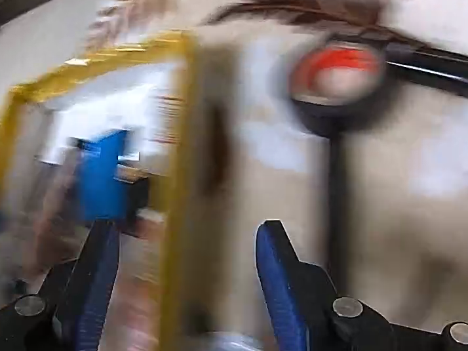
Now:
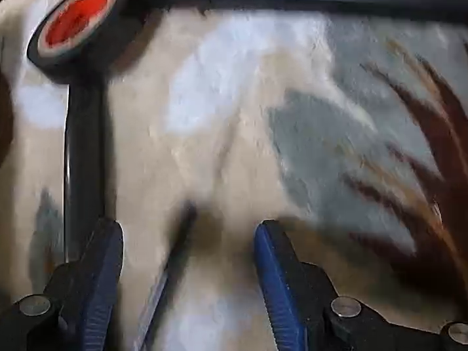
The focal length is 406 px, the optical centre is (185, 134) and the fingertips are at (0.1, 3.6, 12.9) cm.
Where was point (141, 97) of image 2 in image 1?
[389, 159]
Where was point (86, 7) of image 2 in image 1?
[340, 64]
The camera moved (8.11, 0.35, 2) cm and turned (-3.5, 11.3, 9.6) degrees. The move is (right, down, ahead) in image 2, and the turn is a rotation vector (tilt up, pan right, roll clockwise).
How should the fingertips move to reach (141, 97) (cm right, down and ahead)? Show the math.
In image 1: (389, 159)
Lens distortion: too large to triangulate
Depth: about 17.4 cm
Right of the camera = (x - centre x) * depth / focal length = (141 - 185) * 17.4 / 406 = -1.9 cm
Down from the camera = (y - centre y) * depth / focal length = (97 - 134) * 17.4 / 406 = -1.6 cm
Offset = (right, down, depth) - fingertips = (-1.9, -1.6, 17.4) - (0.1, 3.6, 12.9) = (-2.0, -5.2, 4.5) cm
Between the fingers? no
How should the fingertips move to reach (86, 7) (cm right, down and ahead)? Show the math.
In image 1: (340, 64)
Lens distortion: too large to triangulate
Depth: about 18.8 cm
Right of the camera: about -4.9 cm
Down from the camera: about -6.2 cm
Offset = (right, down, depth) - fingertips = (-4.9, -6.2, 18.8) - (0.1, 3.6, 12.9) = (-5.0, -9.8, 5.9) cm
Between the fingers? no
